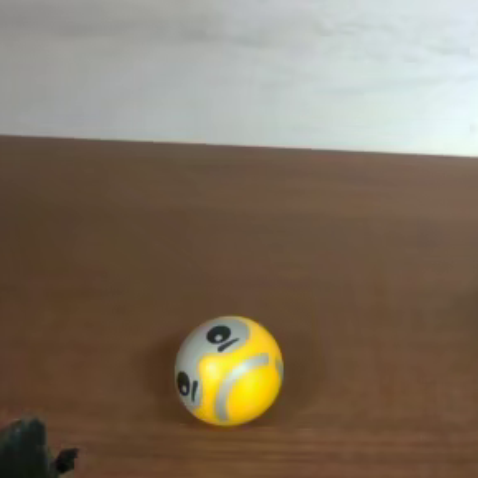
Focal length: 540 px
Does the yellow toy stretch wider than 3 cm?
A) No
B) Yes
B)
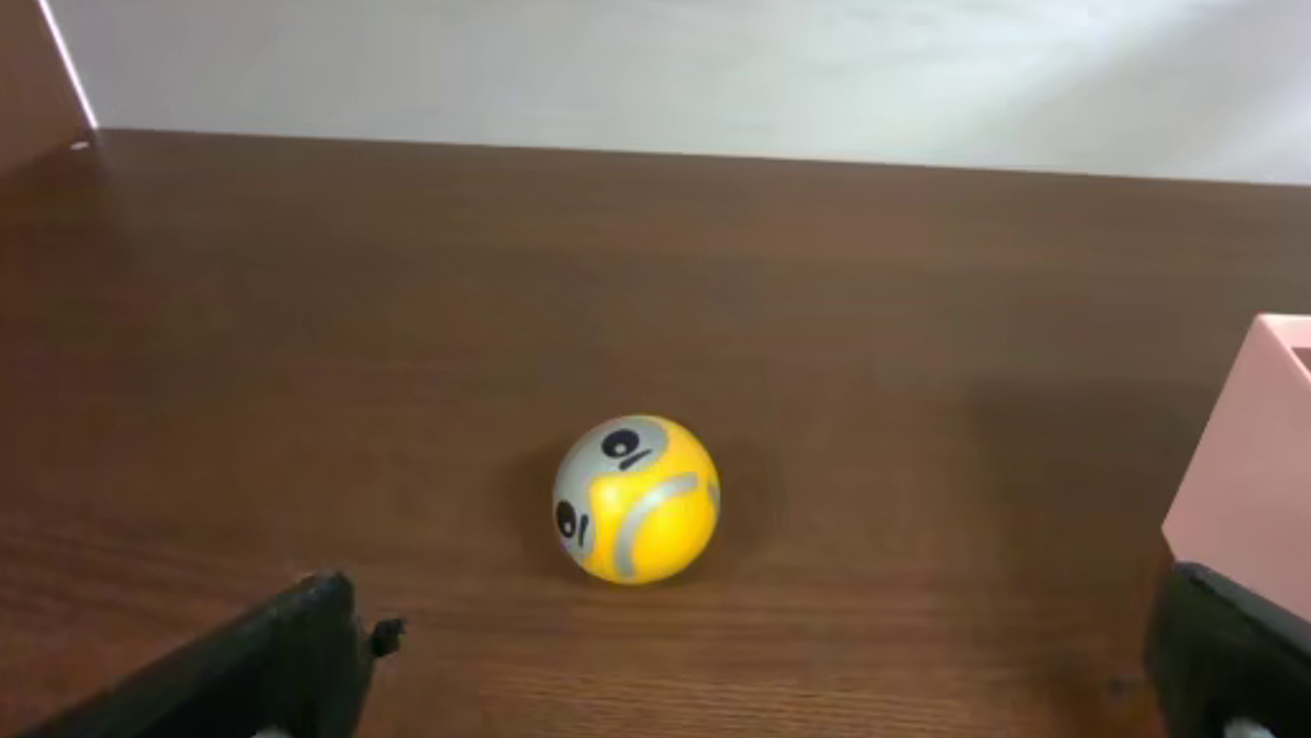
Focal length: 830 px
Does the yellow ball stretch wider than 2 cm?
A) Yes
B) No
A)
